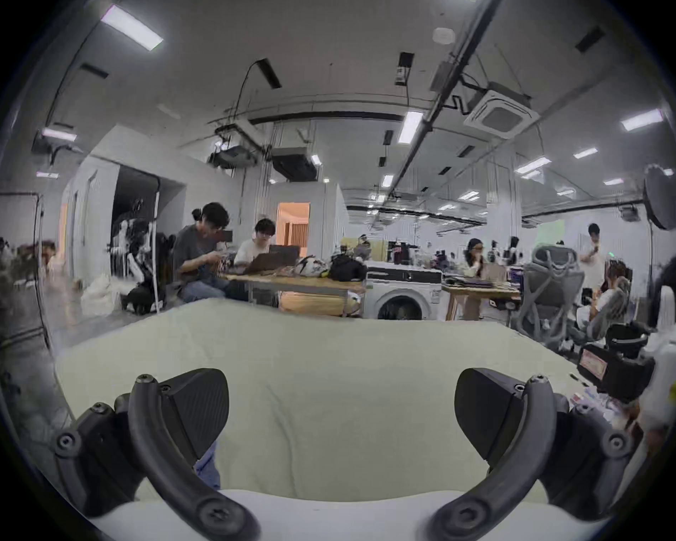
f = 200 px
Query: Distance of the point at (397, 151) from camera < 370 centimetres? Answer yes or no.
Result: no
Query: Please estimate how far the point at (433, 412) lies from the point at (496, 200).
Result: about 720 centimetres
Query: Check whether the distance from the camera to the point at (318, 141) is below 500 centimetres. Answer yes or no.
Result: no
